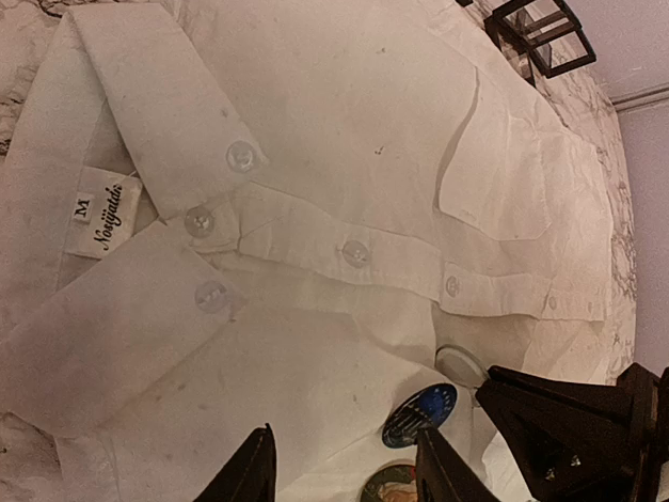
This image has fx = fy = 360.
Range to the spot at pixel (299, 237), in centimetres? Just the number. 15.8
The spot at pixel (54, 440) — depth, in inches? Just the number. 3.9
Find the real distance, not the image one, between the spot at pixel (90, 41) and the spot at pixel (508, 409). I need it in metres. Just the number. 0.254
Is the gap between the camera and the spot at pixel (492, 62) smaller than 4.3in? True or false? False
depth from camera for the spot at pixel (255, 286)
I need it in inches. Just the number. 5.9
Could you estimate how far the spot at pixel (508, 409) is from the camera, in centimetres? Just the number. 15.3
